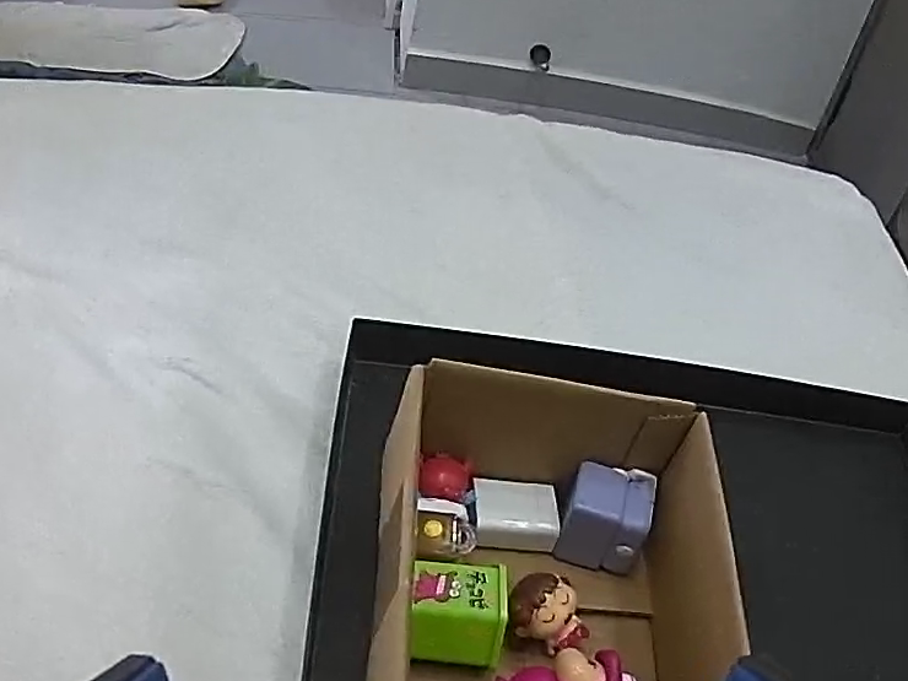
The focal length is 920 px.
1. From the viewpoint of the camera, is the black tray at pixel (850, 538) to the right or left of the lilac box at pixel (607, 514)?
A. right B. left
A.
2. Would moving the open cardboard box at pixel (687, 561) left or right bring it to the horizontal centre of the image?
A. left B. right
A.
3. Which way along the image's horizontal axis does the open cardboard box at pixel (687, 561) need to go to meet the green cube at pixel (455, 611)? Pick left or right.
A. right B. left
B.
